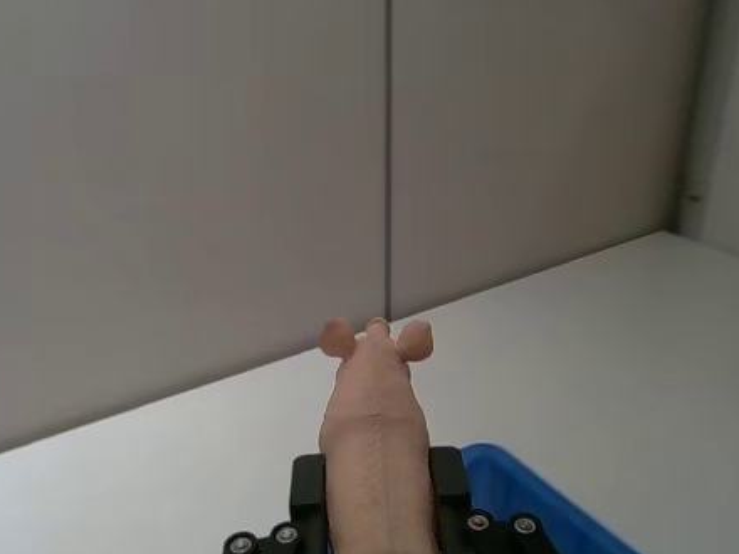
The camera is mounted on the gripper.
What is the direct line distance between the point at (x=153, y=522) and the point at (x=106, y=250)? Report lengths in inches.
Around 7.2 in.

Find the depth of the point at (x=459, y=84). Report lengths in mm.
Close to 585 mm.

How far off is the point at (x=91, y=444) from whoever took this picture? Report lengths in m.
Around 0.459 m.

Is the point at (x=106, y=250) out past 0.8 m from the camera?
no

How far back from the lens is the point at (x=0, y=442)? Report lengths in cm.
That's 45.7 cm.

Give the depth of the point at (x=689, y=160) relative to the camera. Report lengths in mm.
It's roughly 796 mm from the lens.

